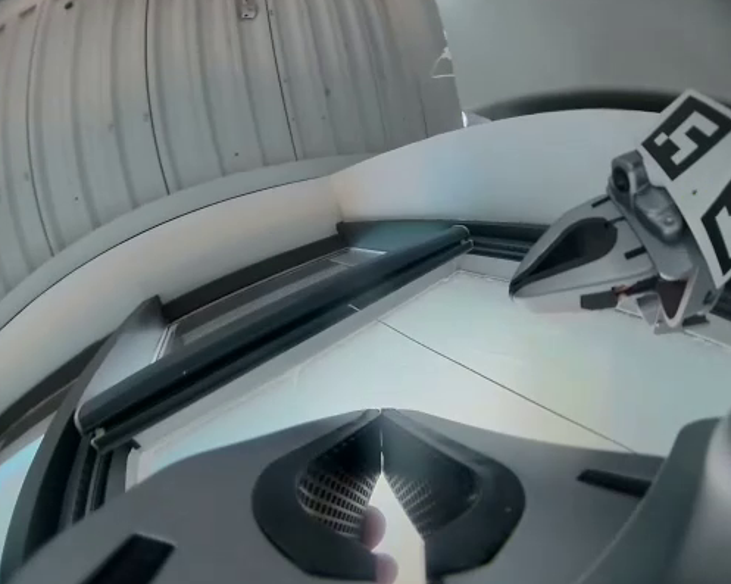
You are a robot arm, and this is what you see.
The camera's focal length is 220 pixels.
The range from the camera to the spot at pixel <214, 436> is 239 mm.
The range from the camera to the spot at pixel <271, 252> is 964 mm.
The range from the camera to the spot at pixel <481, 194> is 509 mm.
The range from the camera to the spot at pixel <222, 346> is 257 mm.
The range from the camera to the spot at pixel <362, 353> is 346 mm.
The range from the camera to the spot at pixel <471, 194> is 534 mm.
